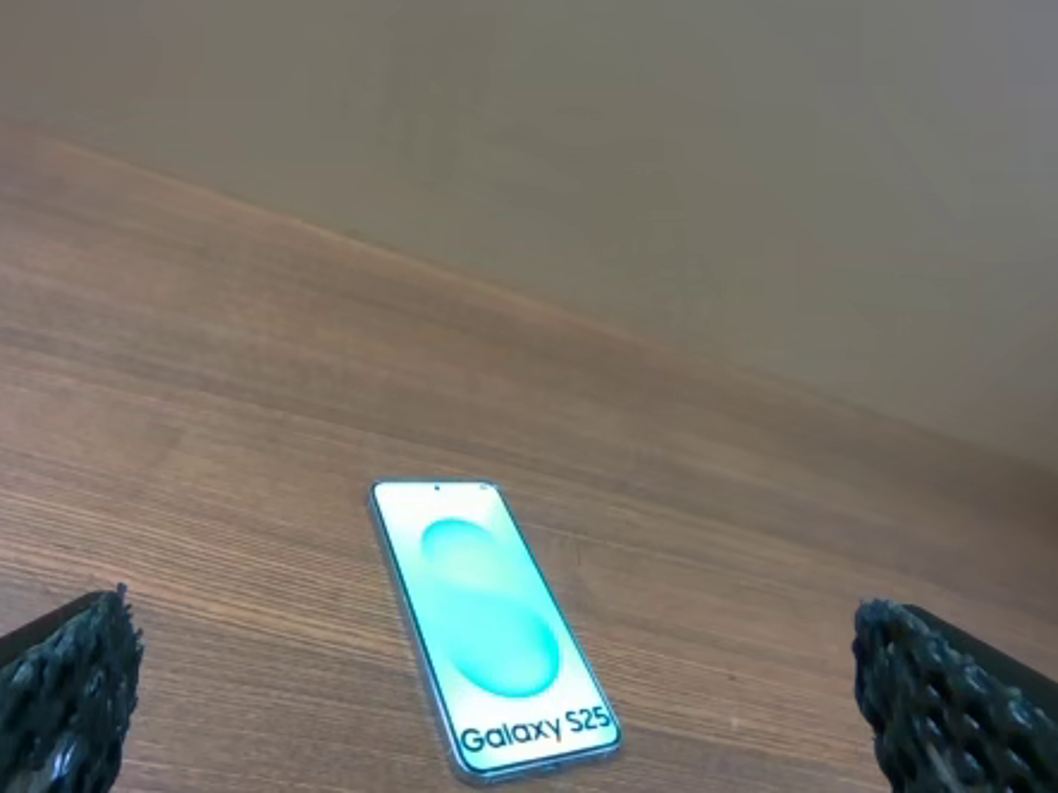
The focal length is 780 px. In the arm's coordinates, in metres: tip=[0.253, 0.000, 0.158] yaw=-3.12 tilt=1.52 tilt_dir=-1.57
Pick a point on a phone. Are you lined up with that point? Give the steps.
Phone: at (490, 626)
Spot straight below the gripper: below the picture
Offset right in the picture ≈ 0.053 m
Offset up in the picture ≈ 0.160 m
Picture right, in the arm's axes = (cos(yaw), sin(yaw)) = (cos(-3.12), sin(-3.12)) = (-1.000, -0.022)
Picture up, in the arm's axes = (-sin(yaw), cos(yaw)) = (0.022, -1.000)
Move = offset right × picture right + offset up × picture up = 0.053 × (-1.000, -0.022) + 0.160 × (0.022, -1.000) = (-0.049, -0.161) m
Target = tip + move = (0.253, 0.000) + (-0.049, -0.161) = (0.204, -0.161) m
Length of the move = √((-0.049)² + (-0.161)²) = 0.168 m
Lined up (within 0.02 m)? 0.168 ≥ 0.02, so no
